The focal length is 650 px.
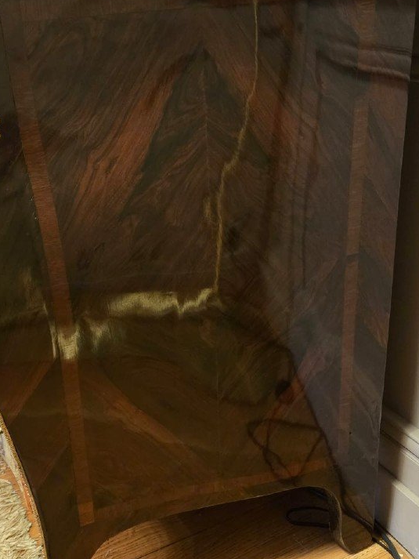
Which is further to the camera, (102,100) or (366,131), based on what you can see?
(366,131)

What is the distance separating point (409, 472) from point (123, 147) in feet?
1.83

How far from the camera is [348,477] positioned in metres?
0.79

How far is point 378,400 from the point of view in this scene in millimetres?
760

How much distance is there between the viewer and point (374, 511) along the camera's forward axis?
2.86 ft

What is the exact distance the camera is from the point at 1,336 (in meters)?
0.55

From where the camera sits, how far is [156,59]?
0.51m

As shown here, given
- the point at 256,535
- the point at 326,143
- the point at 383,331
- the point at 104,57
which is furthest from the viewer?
the point at 256,535

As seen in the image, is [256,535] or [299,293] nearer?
[299,293]

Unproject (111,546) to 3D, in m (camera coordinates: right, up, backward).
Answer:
(-0.13, -0.35, -0.86)

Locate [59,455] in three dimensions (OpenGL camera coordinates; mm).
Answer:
(-147, -173, -635)

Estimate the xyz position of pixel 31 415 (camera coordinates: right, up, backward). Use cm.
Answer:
(-17, -13, -60)

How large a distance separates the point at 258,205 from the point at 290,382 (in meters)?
0.21

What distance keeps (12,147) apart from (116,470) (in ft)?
1.17

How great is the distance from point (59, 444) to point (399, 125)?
450 mm

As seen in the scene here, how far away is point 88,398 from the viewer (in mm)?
624

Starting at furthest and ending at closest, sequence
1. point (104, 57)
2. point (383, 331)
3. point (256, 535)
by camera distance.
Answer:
point (256, 535)
point (383, 331)
point (104, 57)

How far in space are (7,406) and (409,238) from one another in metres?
0.48

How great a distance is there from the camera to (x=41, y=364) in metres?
0.58

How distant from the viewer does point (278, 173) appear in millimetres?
595

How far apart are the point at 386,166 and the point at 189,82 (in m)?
0.22

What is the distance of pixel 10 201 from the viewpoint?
511 mm

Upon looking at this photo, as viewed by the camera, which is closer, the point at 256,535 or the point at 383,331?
the point at 383,331
